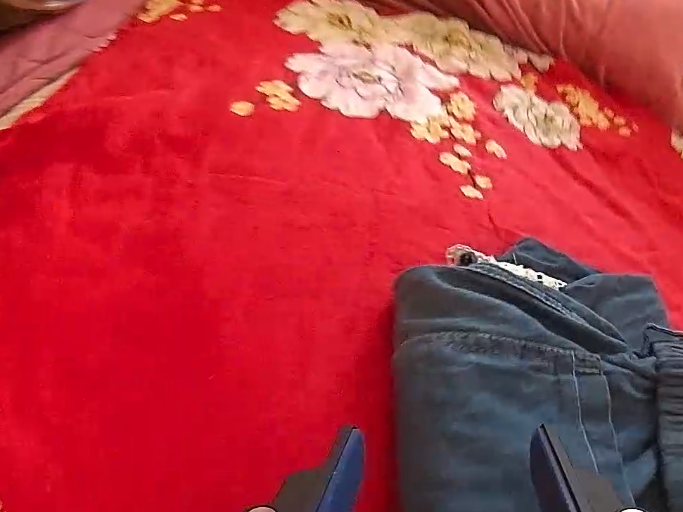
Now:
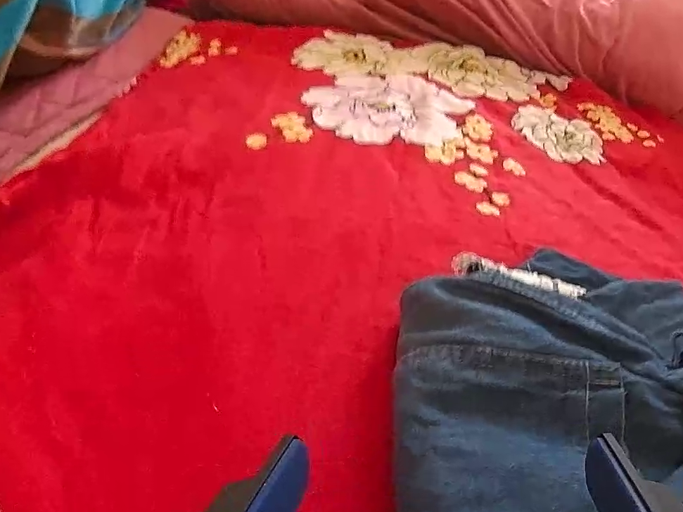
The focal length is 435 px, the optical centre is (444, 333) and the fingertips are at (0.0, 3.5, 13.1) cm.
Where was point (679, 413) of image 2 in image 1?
[647, 399]
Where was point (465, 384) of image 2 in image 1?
[467, 369]
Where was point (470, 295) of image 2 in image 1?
[467, 285]
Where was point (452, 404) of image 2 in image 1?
[456, 388]
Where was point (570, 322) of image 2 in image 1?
[556, 314]
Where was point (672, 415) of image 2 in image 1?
[642, 400]
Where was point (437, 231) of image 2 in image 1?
[424, 212]
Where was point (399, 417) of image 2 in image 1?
[402, 400]
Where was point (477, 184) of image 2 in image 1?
[461, 166]
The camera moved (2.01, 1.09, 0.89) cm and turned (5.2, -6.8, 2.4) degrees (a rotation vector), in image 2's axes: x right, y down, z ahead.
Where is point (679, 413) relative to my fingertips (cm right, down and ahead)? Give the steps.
In image 1: (647, 399)
Lens distortion: too large to triangulate
Depth by eye ≈ 14.6 cm
Right of the camera ≈ 8.9 cm
Down from the camera ≈ 3.1 cm
Offset = (right, down, depth) − fingertips = (8.9, 3.1, 14.6) − (0.0, 3.5, 13.1) = (8.9, -0.4, 1.5) cm
Is that point where the fingertips would close? no
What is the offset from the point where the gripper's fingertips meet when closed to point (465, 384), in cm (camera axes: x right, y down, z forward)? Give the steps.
In image 1: (467, 369)
Lens distortion: small
Corrected for the turn = (467, 369) rotated by (-5.2, 6.8, -2.4) degrees = (522, 408)
Disparity in x = 522 − 465 = 57 px
Pixels from centre = 522 − 444 = 78 px
Depth = (focal length × move right − pixels from centre × move ahead) ÷ disparity = (435 × 2.01 − 78 × 0.89) ÷ 57 = (874.35 − 69.42) ÷ 57 = 804.93 ÷ 57 = 14.1 cm
Right of the camera = (x − centre x) × depth ÷ focal length = (465 − 444) × 14.1 ÷ 435 = 0.7 cm
Down from the camera = (y − centre y) × depth ÷ focal length = (384 − 333) × 14.1 ÷ 435 = 1.7 cm
Offset = (right, down, depth) − fingertips = (0.7, 1.7, 14.1) − (0.0, 3.5, 13.1) = (0.7, -1.8, 1.0) cm
Is that point where the fingertips would close? maybe
